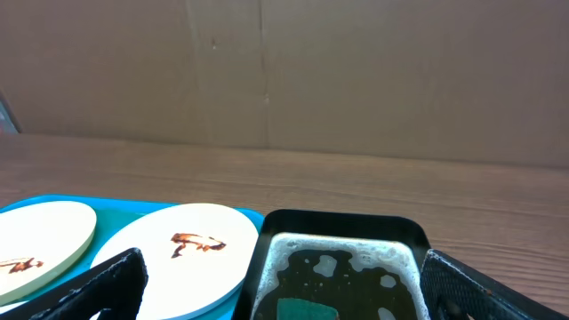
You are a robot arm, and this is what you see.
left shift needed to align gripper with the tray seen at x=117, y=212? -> yes
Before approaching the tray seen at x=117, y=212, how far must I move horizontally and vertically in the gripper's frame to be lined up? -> left: 25.4 centimeters / down: 18.5 centimeters
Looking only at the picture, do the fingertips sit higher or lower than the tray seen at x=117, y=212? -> lower
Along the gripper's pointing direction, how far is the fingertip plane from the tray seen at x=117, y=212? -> 29.2 centimeters
